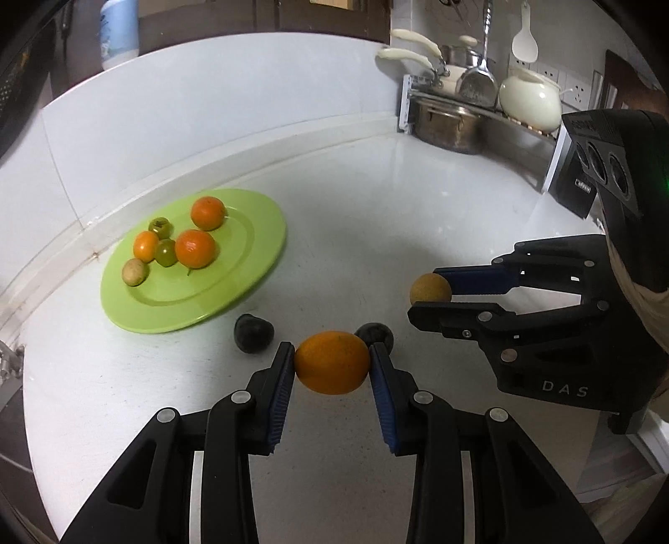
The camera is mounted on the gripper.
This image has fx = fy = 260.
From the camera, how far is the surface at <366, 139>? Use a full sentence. The depth at the surface at <366, 139> is 51.2 centimeters.
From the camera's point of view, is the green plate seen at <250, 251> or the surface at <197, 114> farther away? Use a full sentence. Between the surface at <197, 114> and the green plate seen at <250, 251>, the one lying at greater depth is the surface at <197, 114>.
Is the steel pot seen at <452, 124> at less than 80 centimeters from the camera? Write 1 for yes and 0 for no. 1
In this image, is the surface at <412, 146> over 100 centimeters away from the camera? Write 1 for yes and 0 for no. 0
